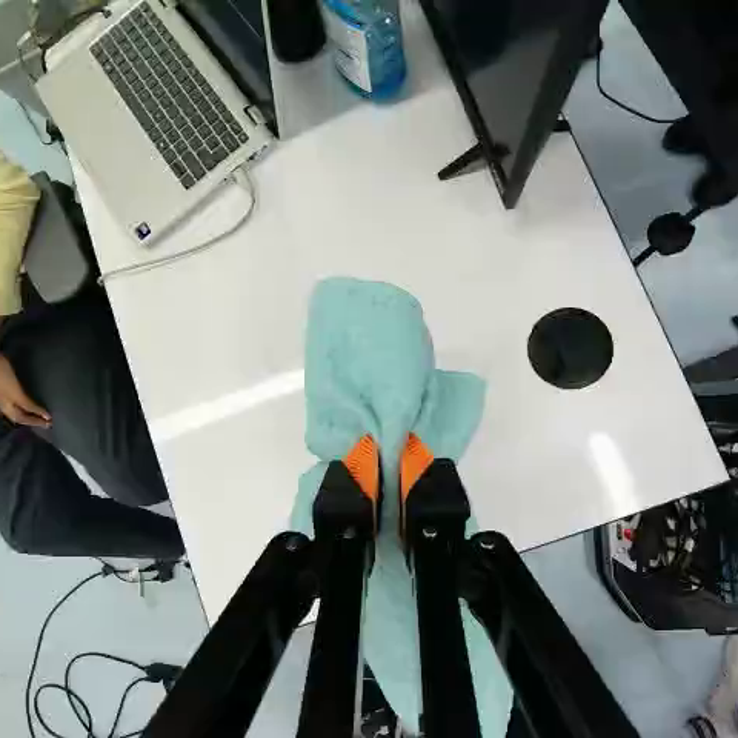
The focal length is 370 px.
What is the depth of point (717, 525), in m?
0.899
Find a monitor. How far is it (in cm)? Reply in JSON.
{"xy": [514, 53], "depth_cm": 26.0}
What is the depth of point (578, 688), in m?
0.082
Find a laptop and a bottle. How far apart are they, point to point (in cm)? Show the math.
Laptop: pixel (159, 123), depth ≈ 46.1 cm
Bottle: pixel (363, 26), depth ≈ 35.2 cm
Difference across the image ≈ 26.7 cm
Depth difference = 46.1 - 35.2 = 10.9 cm
Total distance = √(difference across the image² + depth difference²) = √(26.7² + 10.9²) = 28.8 cm
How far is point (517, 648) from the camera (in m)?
0.099
